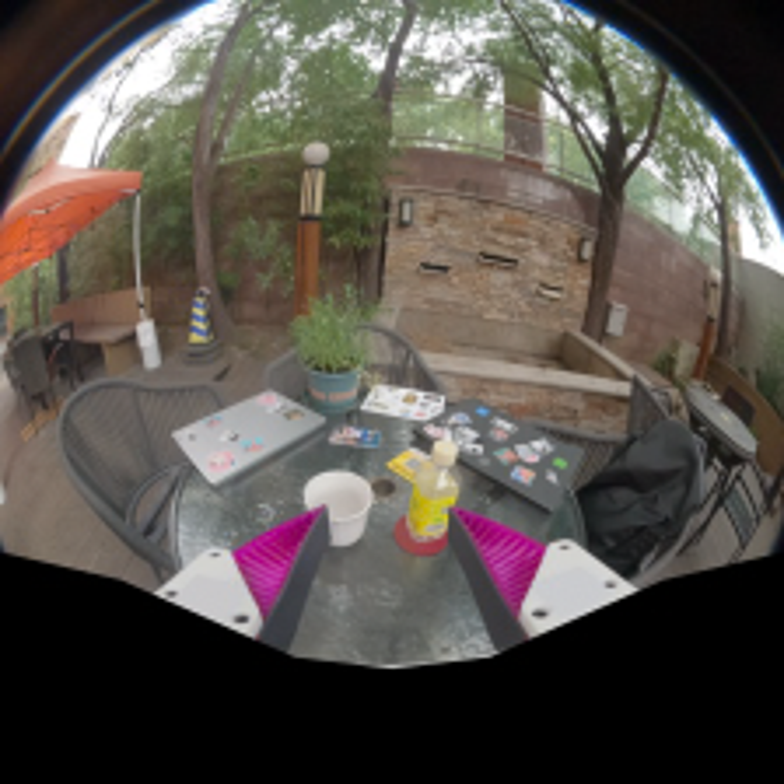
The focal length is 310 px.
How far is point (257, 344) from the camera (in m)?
3.289
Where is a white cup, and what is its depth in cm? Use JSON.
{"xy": [348, 495], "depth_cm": 43.8}
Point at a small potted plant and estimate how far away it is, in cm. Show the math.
Position in the image: (330, 344)
Edges: (296, 344), (365, 353)
Apparent span = sqrt((365 - 296)**2 + (353 - 344)**2) = 70 px
Real span ~ 16.9 cm
Distance = focal length * real span / apparent span = 310 * 16.9 / 70 = 74.8 cm
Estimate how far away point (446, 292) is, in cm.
355.4
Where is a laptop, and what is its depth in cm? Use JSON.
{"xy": [229, 442], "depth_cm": 57.5}
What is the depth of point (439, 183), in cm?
302.3
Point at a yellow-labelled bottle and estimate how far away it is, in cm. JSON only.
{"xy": [435, 484], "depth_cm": 37.2}
